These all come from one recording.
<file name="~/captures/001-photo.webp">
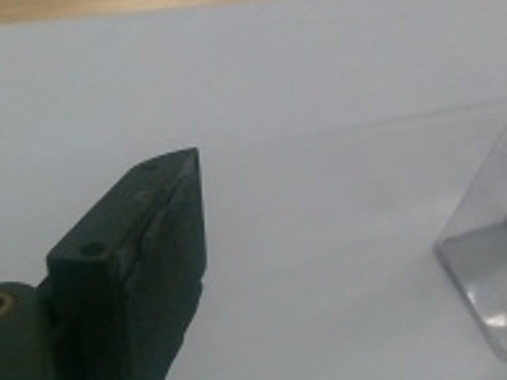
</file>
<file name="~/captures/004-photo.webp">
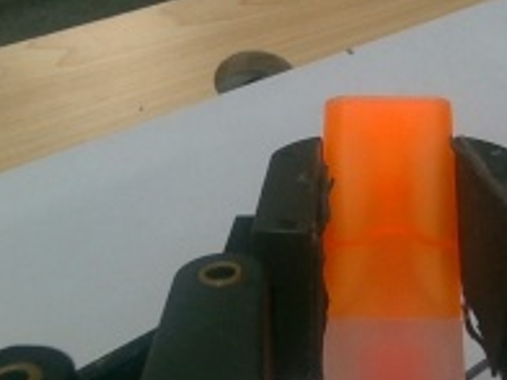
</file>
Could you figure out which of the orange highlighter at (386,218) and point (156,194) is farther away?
point (156,194)
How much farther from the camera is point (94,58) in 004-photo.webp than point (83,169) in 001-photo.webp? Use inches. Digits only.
3.8
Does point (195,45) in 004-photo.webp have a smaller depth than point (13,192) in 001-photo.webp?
no
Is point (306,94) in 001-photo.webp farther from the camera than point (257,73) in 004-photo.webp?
no
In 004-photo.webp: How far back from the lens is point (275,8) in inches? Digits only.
14.5
